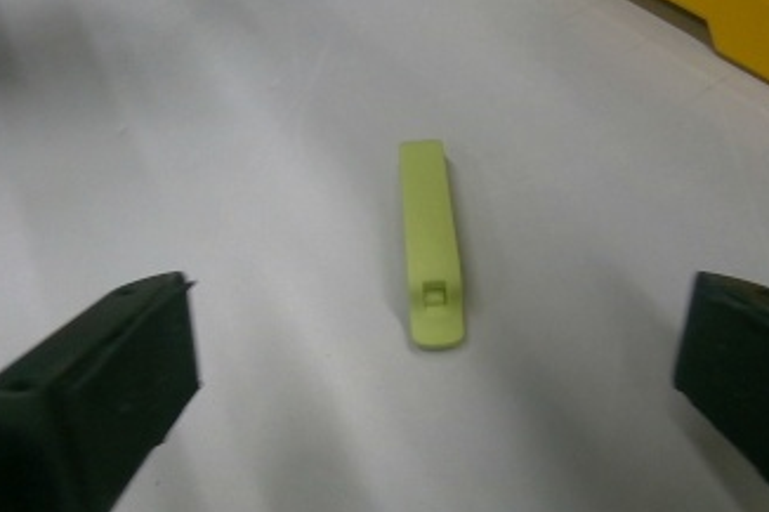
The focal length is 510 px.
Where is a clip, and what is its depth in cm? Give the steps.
Position in the image: (432, 241)
Edges: (403, 246), (455, 243)
Span in pixels = sqrt((455 - 403)^2 + (246 - 243)^2) = 52 px
Physical span: about 1.3 cm
Distance from the camera = focal length * physical span / span in pixels = 510 * 1.3 / 52 = 12.8 cm
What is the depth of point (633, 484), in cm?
10.9
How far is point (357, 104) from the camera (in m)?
0.177
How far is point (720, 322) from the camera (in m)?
0.082
